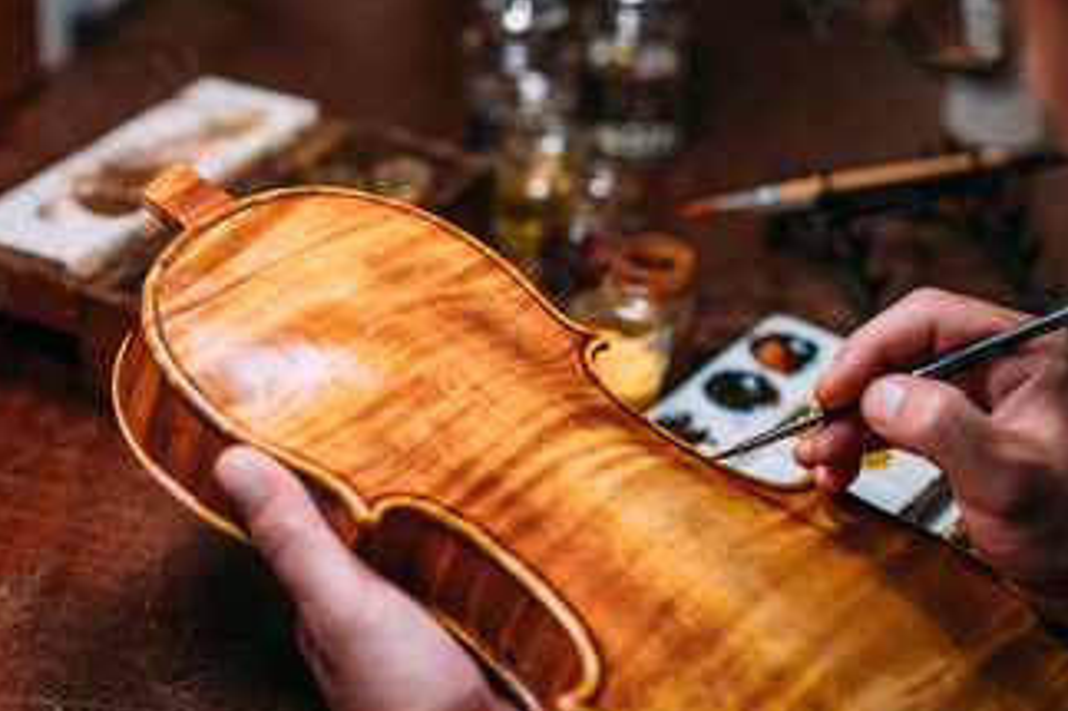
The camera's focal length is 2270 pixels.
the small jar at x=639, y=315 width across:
2.2 inches
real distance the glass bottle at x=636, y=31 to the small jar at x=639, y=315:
7.9 inches
